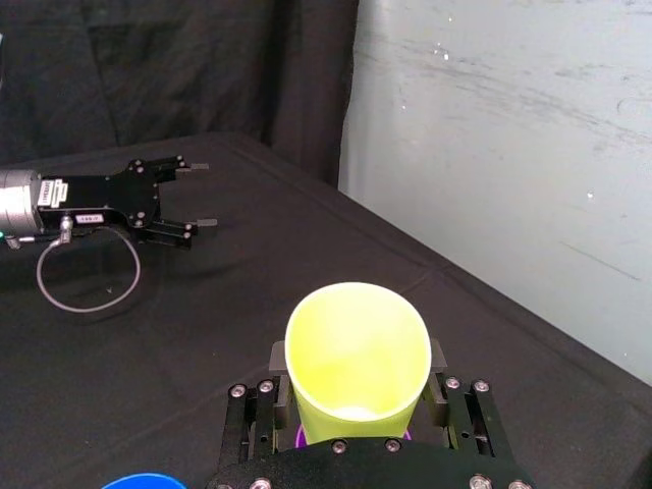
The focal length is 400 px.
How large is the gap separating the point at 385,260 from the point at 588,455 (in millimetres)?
276

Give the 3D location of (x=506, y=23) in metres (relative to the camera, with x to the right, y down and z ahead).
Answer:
(0.274, -0.352, 0.616)

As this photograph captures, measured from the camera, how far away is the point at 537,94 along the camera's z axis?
0.609 m

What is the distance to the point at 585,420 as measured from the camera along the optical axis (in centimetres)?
32.8

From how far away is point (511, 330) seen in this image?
1.343 ft

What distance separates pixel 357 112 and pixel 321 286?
0.635 m

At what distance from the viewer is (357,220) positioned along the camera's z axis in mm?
575

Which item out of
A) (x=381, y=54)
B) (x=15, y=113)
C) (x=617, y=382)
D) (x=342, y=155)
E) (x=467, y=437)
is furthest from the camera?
(x=342, y=155)

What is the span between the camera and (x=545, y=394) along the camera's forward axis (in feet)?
1.139

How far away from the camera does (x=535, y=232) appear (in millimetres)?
679

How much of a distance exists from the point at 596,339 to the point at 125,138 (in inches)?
35.28

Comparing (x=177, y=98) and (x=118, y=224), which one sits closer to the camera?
(x=118, y=224)

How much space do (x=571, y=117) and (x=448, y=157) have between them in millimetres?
233

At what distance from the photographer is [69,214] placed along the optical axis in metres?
0.347

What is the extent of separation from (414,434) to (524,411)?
0.328 feet

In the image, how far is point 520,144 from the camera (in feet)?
2.153

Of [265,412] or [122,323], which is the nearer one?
[265,412]

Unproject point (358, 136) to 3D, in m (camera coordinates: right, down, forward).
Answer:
(0.069, -0.282, 0.983)

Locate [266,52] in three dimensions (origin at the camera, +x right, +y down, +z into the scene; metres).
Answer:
(-0.126, -0.393, 0.790)

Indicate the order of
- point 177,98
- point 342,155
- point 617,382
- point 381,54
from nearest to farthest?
point 617,382
point 177,98
point 381,54
point 342,155

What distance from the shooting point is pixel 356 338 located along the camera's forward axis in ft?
0.609

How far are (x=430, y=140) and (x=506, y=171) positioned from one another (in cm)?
17.8

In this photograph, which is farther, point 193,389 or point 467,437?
point 193,389
